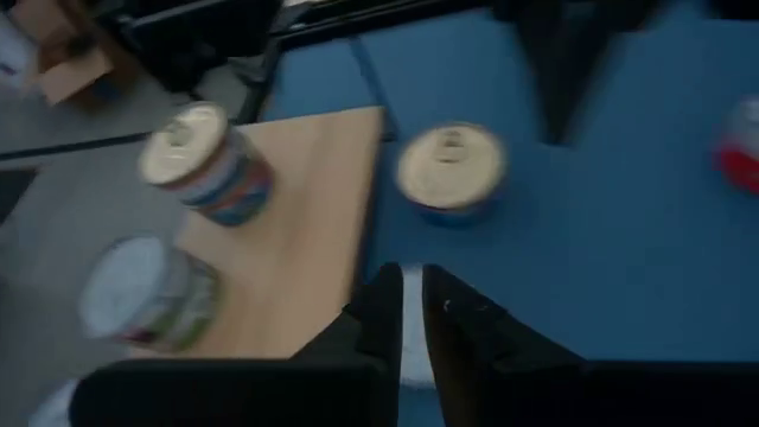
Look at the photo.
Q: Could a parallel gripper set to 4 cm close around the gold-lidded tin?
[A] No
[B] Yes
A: [A]
